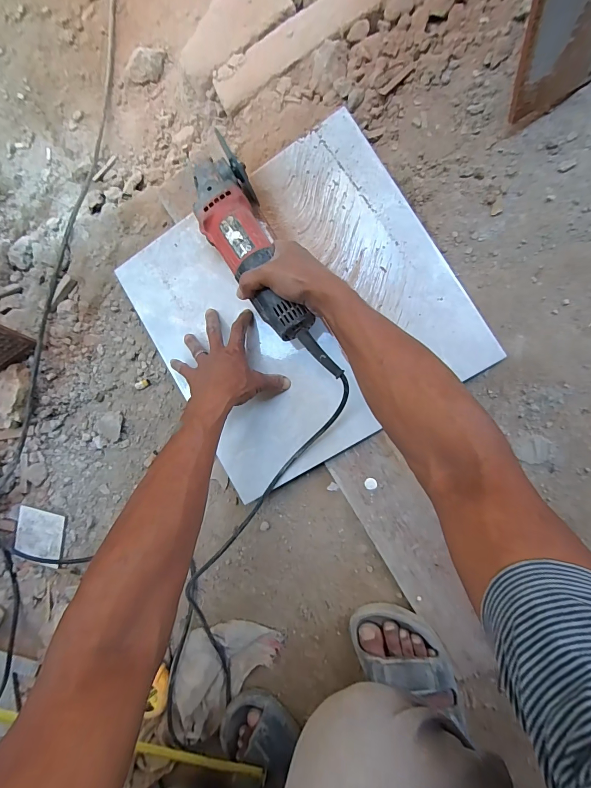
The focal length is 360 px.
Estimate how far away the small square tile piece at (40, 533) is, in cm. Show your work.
Opposite edges: (15, 528), (63, 539)
True size: about 8.0 cm
Size in pixels = sqrt((63 - 15)^2 + (539 - 528)^2) = 49 px
Depth = focal length * true size / size in pixels = 360 * 8.0 / 49 = 58.8 cm
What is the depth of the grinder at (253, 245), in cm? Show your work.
Opposite edges: (215, 129), (335, 378)
True size: about 35.3 cm
Size in pixels = sqrt((335 - 215)^2 + (378 - 129)^2) = 276 px
Depth = focal length * true size / size in pixels = 360 * 35.3 / 276 = 46.0 cm
